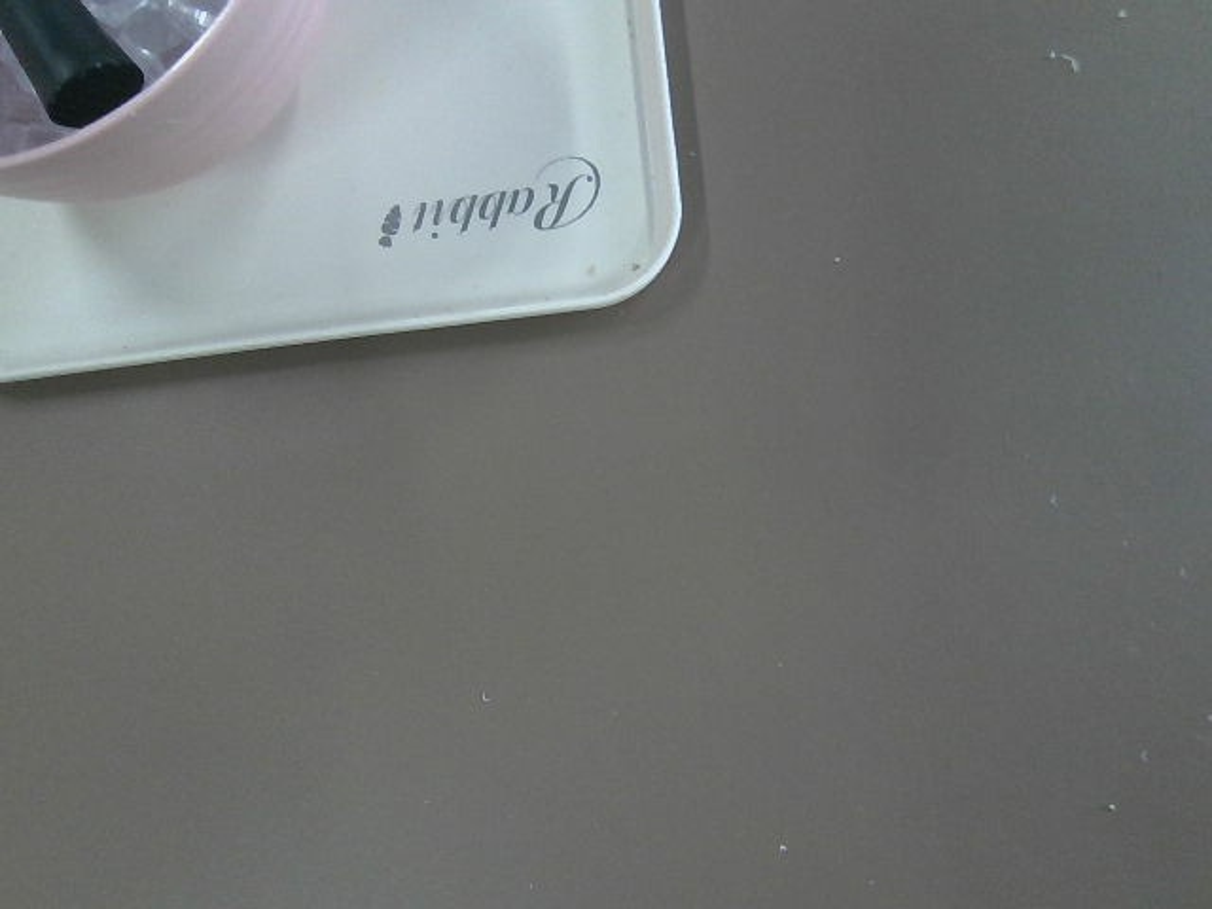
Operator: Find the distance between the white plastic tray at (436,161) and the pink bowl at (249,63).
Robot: 7.7cm
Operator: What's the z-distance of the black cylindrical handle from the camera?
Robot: 26.9cm
